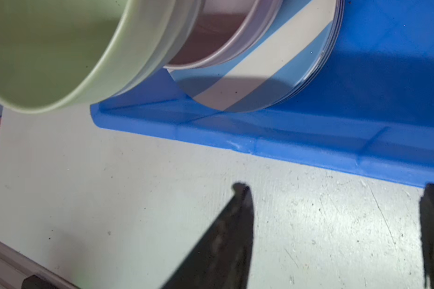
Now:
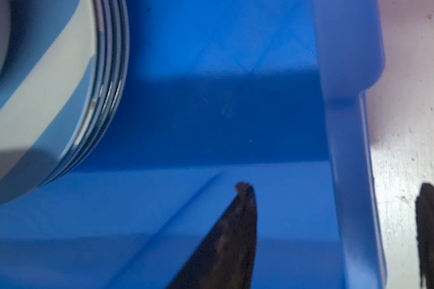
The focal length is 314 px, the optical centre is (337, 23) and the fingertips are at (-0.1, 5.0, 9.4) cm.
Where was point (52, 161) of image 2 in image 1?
[287, 87]
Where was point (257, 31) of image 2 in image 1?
[431, 27]
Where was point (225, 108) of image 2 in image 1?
[398, 79]
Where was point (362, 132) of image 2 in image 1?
out of view
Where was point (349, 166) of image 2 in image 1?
out of view
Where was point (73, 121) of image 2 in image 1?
[307, 63]
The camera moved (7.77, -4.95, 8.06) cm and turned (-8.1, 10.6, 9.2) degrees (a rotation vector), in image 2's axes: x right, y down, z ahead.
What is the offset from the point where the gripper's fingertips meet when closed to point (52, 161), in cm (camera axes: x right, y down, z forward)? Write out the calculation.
Match in image 1: (287, 87)
Lens distortion: small
Without the rotation = (287, 87) rotated by (8.1, -10.6, -9.2) degrees = (235, 56)
Disparity in x = 235 - 52 = 183 px
Pixels from centre = 235 - 337 = -102 px
Depth = (focal length * move right - pixels from centre * move ahead) / disparity = (314 * 7.77 - (-102) * 8.06) / 183 = (2439.78 - (-822.12)) / 183 = 3261.9 / 183 = 17.8 cm
Right of the camera: about -16.2 cm
Down from the camera: about 7.4 cm
From the fingertips = (right, down, depth) - fingertips = (-16.2, 7.4, 17.8) - (-0.1, 5.0, 9.4) = (-16.1, 2.4, 8.4) cm
Is that point where the fingertips would close? no
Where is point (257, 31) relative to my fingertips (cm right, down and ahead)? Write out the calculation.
Match in image 1: (431, 27)
Lens distortion: small
Without the rotation = (431, 27) rotated by (8.1, -10.6, -9.2) degrees = (367, -27)
Disparity in x = 367 - 257 = 110 px
Pixels from centre = 367 - 337 = 30 px
Depth = (focal length * move right - pixels from centre * move ahead) / disparity = (314 * 7.77 - 30 * 8.06) / 110 = (2439.78 - 241.8) / 110 = 2197.98 / 110 = 20.0 cm
Right of the camera = (x - centre x) * depth / focal length = (257 - 337) * 20.0 / 314 = -5.1 cm
Down from the camera = (y - centre y) * depth / focal length = (31 - 23) * 20.0 / 314 = 0.5 cm
From the fingertips = (right, down, depth) - fingertips = (-5.1, 0.5, 20.0) - (-0.1, 5.0, 9.4) = (-5.0, -4.5, 10.6) cm
Is that point where the fingertips would close? no
